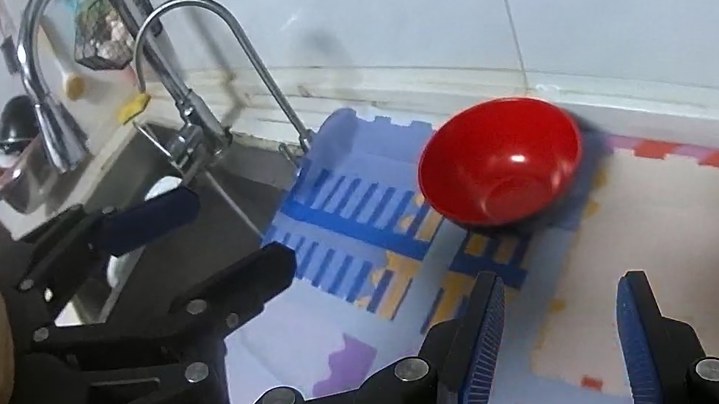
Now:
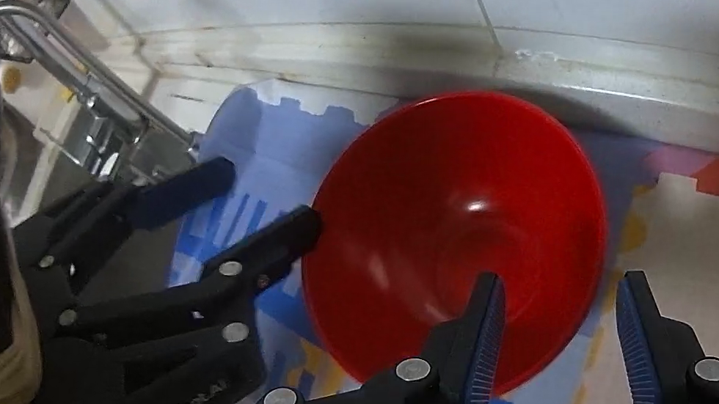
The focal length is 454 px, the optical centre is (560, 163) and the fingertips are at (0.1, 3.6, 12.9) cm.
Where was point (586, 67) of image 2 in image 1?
[577, 92]
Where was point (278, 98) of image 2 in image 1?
[372, 116]
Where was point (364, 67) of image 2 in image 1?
[438, 96]
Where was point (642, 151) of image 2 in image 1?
[609, 139]
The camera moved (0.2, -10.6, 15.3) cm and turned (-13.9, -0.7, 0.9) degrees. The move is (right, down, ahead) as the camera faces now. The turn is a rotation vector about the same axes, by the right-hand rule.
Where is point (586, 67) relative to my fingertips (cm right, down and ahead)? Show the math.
Same point in image 1: (577, 92)
Lens distortion: small
Corrected for the turn = (577, 92) rotated by (13.9, 0.7, -0.9) degrees = (582, -28)
Shift in y = -28 - 67 = -95 px
Pixels from centre = -28 - 163 = -191 px
Depth = (focal length * move down - pixels from centre * move ahead) / shift = (454 * (-10.6) - (-191) * 15.3) / (-95) = (-4812.4 - (-2922.3)) / (-95) = -1890.1 / (-95) = 19.9 cm
Right of the camera = (x - centre x) * depth / focal length = (586 - 560) * 19.9 / 454 = 1.1 cm
Down from the camera = (y - centre y) * depth / focal length = (67 - 163) * 19.9 / 454 = -4.2 cm
Offset = (right, down, depth) - fingertips = (1.1, -4.2, 19.9) - (0.1, 3.6, 12.9) = (1.0, -7.8, 7.0) cm
If I closed now, would that point be between the fingertips? no
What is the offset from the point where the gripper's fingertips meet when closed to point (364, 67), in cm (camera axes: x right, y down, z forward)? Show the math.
Same point in image 1: (438, 96)
Lens distortion: large, but it has little effect on this depth
Corrected for the turn = (438, 96) rotated by (13.9, 0.7, -0.9) degrees = (434, -21)
Shift in y = -21 - 67 = -88 px
Pixels from centre = -21 - 163 = -184 px
Depth = (focal length * move down - pixels from centre * move ahead) / shift = (454 * (-10.6) - (-184) * 15.3) / (-88) = (-4812.4 - (-2815.2)) / (-88) = -1997.2 / (-88) = 22.7 cm
Right of the camera ~ -10.6 cm
Down from the camera ~ -5.2 cm
Offset = (right, down, depth) - fingertips = (-10.6, -5.2, 22.7) - (0.1, 3.6, 12.9) = (-10.7, -8.8, 9.8) cm
If I closed now, would that point be between the fingertips? no
